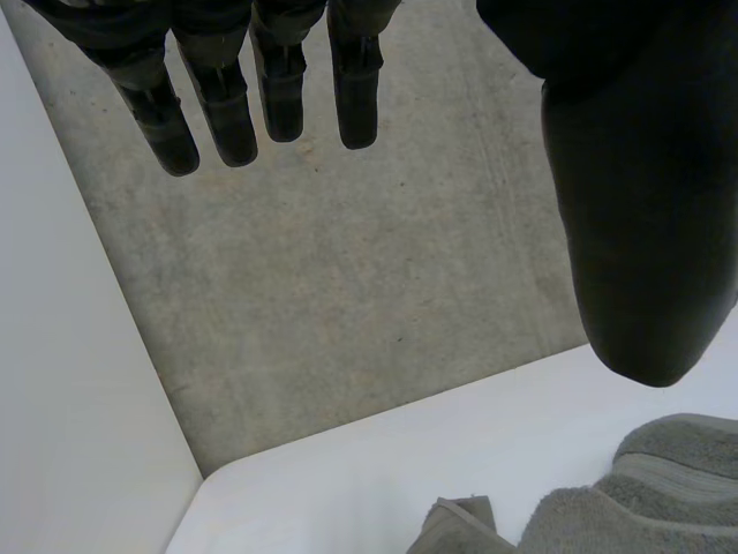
point [552, 206] depth estimate (mm): 659
real distance point [371, 330] to point [17, 488] (mm): 435
distance camera to point [17, 488] (mm): 392
point [113, 381] z-depth (mm): 564
real distance point [555, 390] to point [113, 381] (mm): 573
straight-line distance point [153, 181] to point [552, 206] (mm): 572
